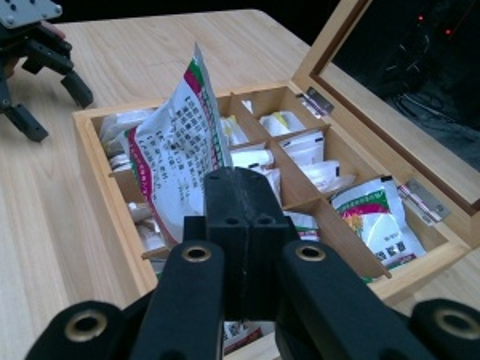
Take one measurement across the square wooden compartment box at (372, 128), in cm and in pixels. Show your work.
True size ≈ 22.8 cm
Edge pixels: (310, 50), (469, 251)
Size in pixels = √((469 - 310)² + (251 - 50)²) = 256 px
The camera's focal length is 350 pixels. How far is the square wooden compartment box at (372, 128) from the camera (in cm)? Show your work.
Depth = focal length · true size / size in pixels = 350 · 22.8 / 256 = 31.2 cm
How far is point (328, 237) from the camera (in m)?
0.261
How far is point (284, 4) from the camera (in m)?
1.527
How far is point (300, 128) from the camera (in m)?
0.354
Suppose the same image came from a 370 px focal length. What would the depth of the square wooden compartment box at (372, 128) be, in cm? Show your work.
Depth = focal length · true size / size in pixels = 370 · 22.8 / 256 = 33.0 cm
